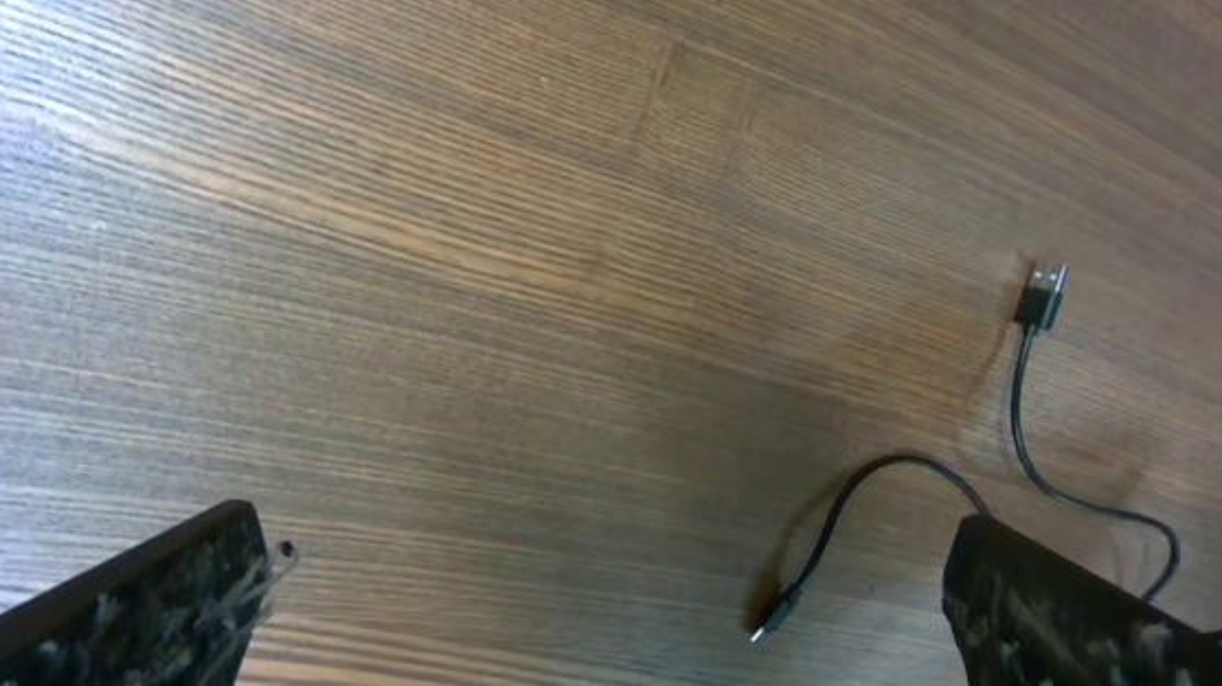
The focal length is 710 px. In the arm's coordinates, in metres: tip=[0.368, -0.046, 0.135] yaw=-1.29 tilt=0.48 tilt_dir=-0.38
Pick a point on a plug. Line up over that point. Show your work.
Plug: pixel (1041, 296)
Spot straight below the gripper: (476, 356)
Offset right in the image ≈ 0.241 m
Offset up in the image ≈ 0.016 m
Image right, in the arm's axes = (cos(yaw), sin(yaw)) = (cos(-1.29), sin(-1.29)) = (0.277, -0.961)
Image up, in the arm's axes = (-sin(yaw), cos(yaw)) = (0.961, 0.277)
Move = offset right × image right + offset up × image up = 0.241 × (0.277, -0.961) + 0.016 × (0.961, 0.277) = (0.082, -0.227) m
Goal = tip + move = (0.368, -0.046) + (0.082, -0.227) = (0.450, -0.273) m
Length of the move = √(0.082² + (-0.227)²) = 0.241 m
Lined up before the move (within 0.02 m)? 0.241 ≥ 0.02, so no
